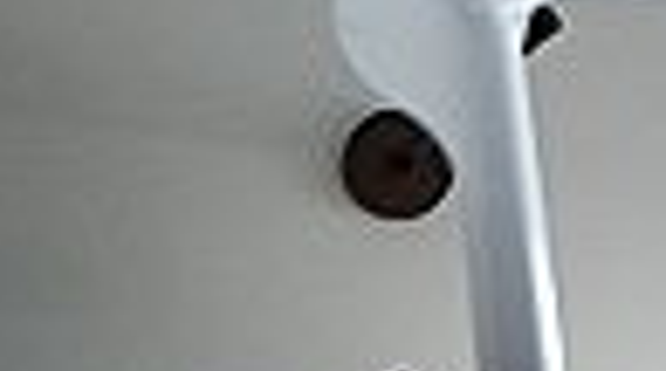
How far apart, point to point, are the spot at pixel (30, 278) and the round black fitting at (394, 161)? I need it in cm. 13.9 centimetres
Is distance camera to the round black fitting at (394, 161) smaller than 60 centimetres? yep
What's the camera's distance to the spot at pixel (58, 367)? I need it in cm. 21.5 centimetres
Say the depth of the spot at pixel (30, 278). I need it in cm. 21.9 centimetres
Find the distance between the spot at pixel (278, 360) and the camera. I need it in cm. 22.6 centimetres
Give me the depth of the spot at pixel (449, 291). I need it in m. 0.237 metres
